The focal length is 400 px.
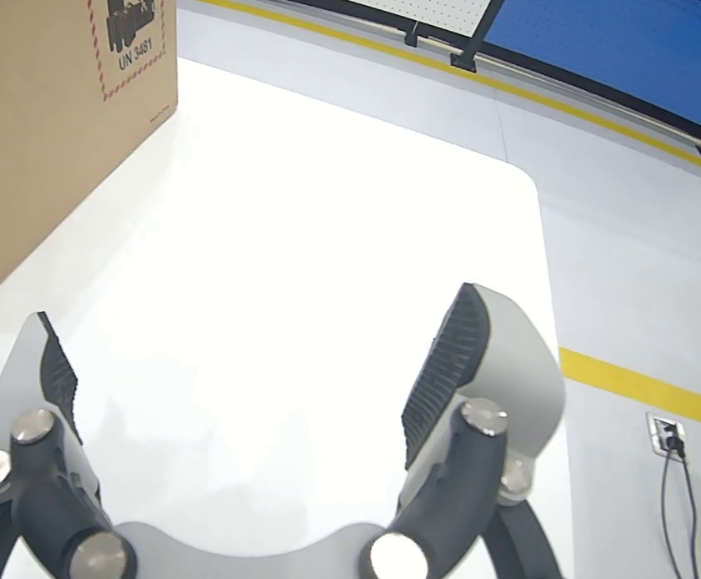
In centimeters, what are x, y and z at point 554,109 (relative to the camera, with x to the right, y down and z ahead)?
(103.7, -90.4, 220.5)

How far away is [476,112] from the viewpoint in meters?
1.961

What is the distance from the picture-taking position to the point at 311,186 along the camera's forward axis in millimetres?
370

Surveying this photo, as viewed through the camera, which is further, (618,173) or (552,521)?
(618,173)

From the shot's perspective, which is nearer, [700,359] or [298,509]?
[298,509]

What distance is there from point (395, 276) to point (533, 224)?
186 millimetres

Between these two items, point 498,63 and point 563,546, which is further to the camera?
point 498,63

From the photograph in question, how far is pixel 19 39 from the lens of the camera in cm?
17.9

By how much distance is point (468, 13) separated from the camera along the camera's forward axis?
210.0 centimetres

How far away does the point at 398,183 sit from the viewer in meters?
0.411

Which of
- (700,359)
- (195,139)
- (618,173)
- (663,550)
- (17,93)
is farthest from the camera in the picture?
(618,173)

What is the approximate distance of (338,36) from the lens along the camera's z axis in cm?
201.4

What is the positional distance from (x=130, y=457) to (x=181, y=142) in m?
0.274

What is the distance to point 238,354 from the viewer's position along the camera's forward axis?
0.872ft

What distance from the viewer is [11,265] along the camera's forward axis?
23.8cm

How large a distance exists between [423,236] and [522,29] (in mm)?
2320

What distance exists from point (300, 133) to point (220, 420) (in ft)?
0.964

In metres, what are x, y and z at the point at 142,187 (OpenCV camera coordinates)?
(-0.176, -0.082, 0.311)

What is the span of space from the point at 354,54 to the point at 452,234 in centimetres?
190.3

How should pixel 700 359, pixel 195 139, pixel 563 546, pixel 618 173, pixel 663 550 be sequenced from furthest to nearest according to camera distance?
pixel 618 173
pixel 700 359
pixel 663 550
pixel 195 139
pixel 563 546

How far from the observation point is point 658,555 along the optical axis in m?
1.080

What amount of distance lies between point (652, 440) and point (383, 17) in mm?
2151

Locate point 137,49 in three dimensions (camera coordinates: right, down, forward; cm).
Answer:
(-16.5, -18.6, 27.8)
